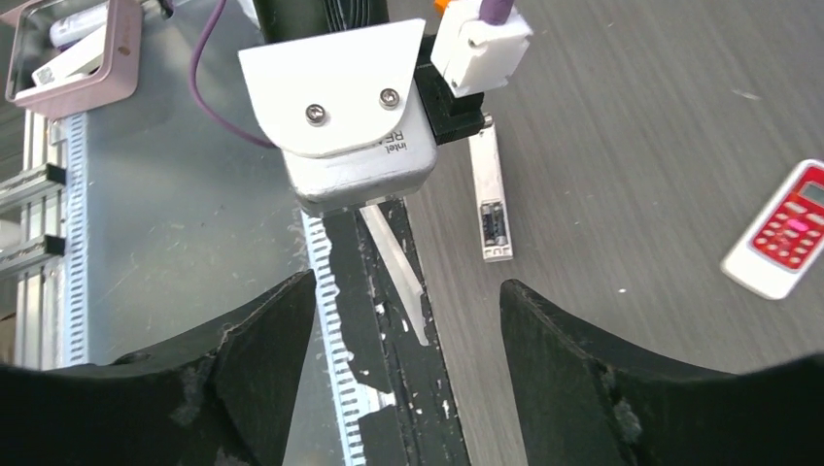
How far is the white remote at pixel column 768, row 261 in front of your fingers, counting only the gripper's forward direction? 13.9cm
Estimate how far the white remote at pixel column 768, row 261 sits to the left or right of the gripper tips. right by 32.2cm
